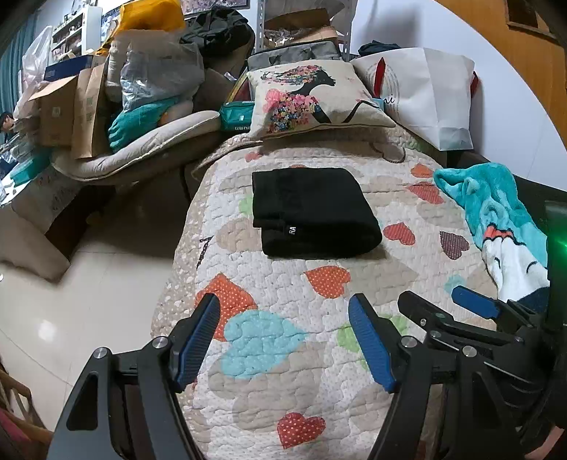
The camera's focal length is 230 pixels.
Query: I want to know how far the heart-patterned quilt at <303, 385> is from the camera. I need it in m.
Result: Roughly 0.190 metres.
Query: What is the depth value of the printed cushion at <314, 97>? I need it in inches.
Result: Roughly 19.4 inches.
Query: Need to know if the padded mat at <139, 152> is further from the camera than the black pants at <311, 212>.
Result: Yes.
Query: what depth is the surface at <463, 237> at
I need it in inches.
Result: Roughly 13.8 inches.
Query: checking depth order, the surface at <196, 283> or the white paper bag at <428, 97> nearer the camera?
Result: The surface at <196, 283>.
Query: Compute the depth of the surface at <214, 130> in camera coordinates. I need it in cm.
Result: Roughly 58.1 centimetres.
